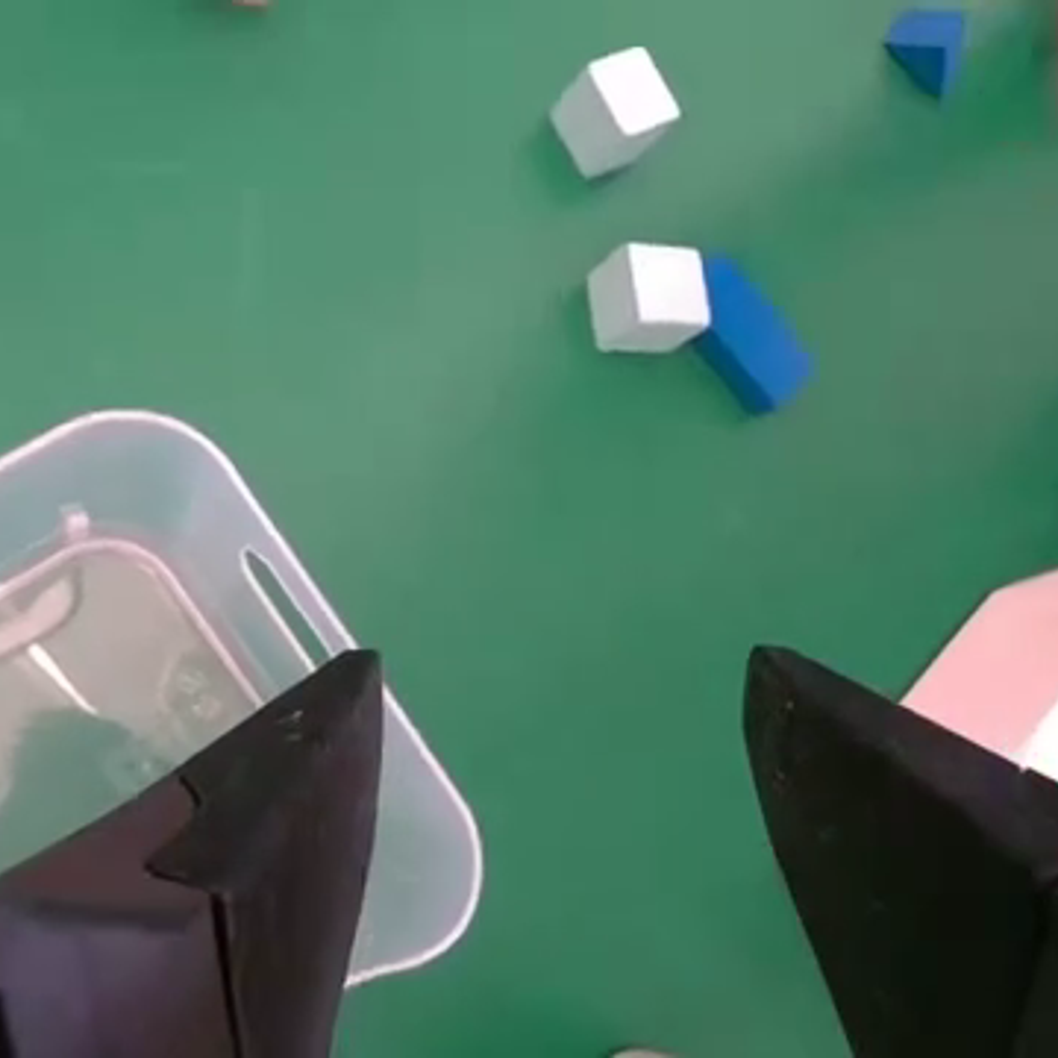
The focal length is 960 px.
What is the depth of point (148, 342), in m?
0.28
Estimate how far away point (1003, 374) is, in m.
0.44
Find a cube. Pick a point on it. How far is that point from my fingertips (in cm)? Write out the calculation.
Where the fingertips would meet: pixel (563, 705), depth ≈ 11.0 cm
Cube: pixel (615, 113), depth ≈ 33.5 cm
Forward = object depth - fingertip depth = 33.5 - 11.0 = 22.5 cm
Right of the fingertips ≈ 4.0 cm
Down from the fingertips ≈ -17.0 cm
Straight-line distance = √(forward² + right² + down²) = √(22.5² + 4.0² + (-17.0)²) = 28.5 cm
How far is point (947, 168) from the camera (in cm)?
44.9
